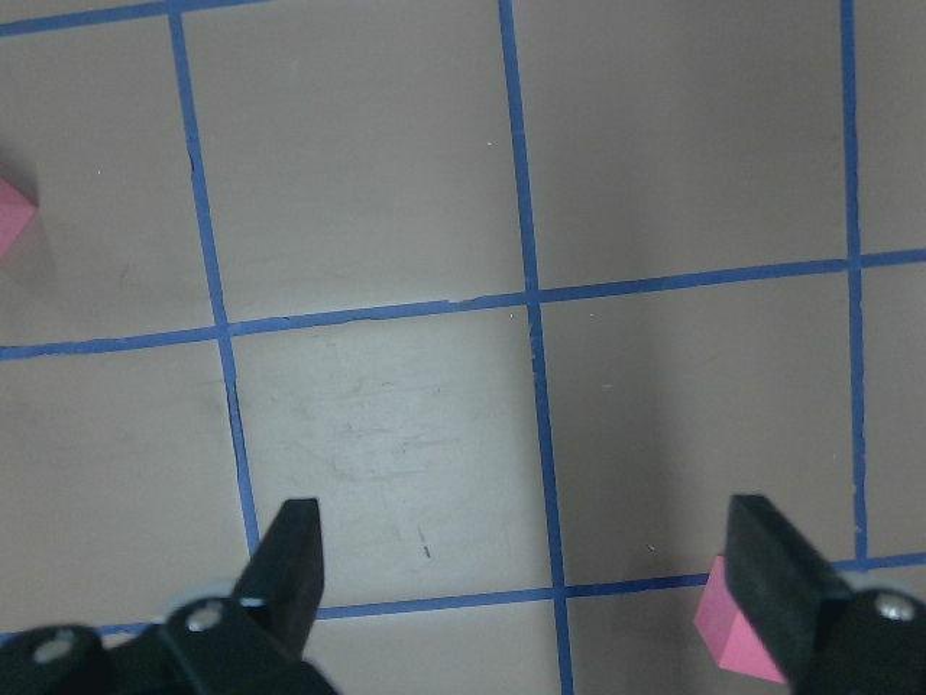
**Question:** Figure out the distance from the fingertips to the pink cube at (734,645). (in inches)
**Answer:** 15.9 inches

